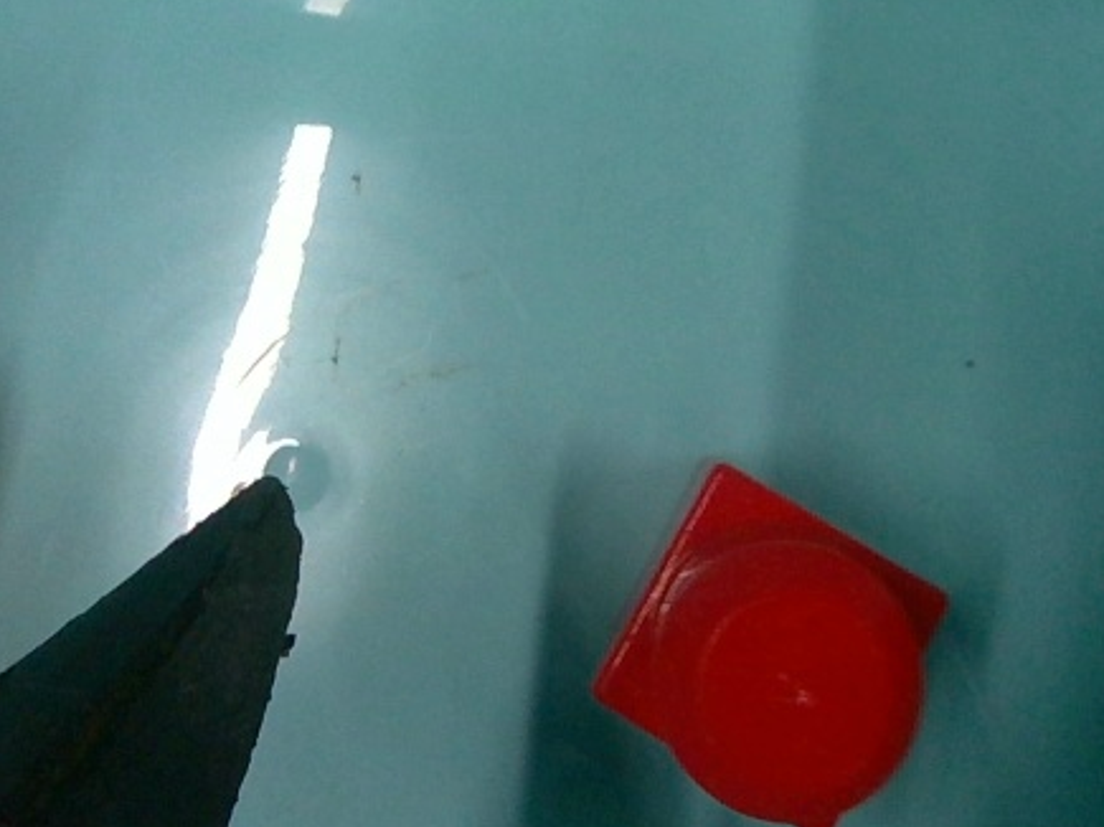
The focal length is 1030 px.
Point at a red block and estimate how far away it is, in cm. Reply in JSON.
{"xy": [770, 683], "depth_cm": 10.0}
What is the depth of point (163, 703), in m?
0.07
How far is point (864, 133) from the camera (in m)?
0.17
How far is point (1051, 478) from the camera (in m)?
0.16
